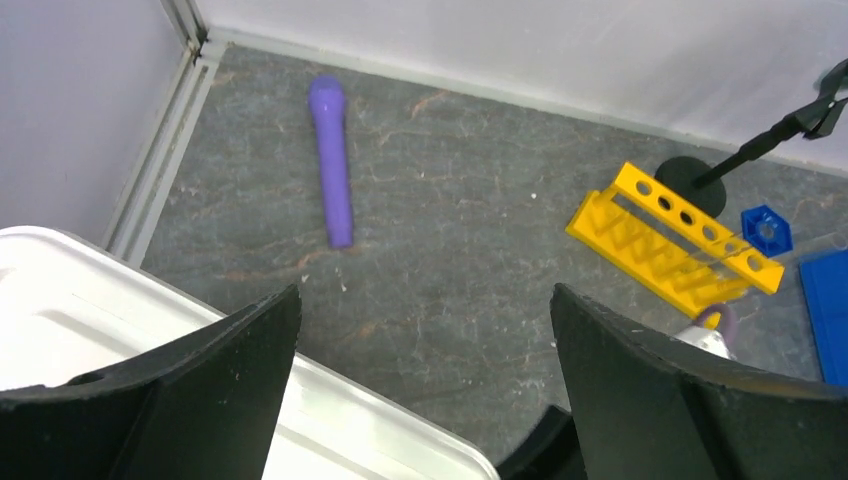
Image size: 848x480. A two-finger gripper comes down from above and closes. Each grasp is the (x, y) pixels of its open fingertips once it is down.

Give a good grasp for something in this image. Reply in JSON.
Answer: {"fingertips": [[311, 165], [354, 164]]}

